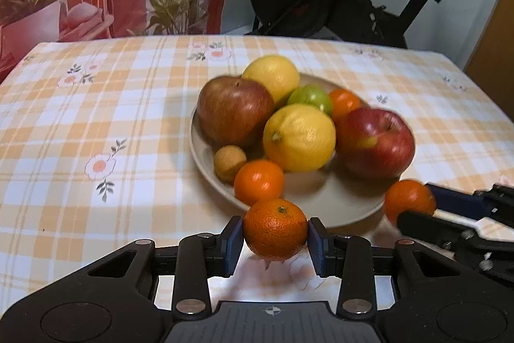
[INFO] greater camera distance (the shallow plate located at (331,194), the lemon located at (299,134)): the shallow plate
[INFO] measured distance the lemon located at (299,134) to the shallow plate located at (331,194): 6.7 centimeters
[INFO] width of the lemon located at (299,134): 5.6 centimeters
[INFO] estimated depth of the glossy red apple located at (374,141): 20.3 centimeters
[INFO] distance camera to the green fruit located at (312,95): 25.5 centimeters
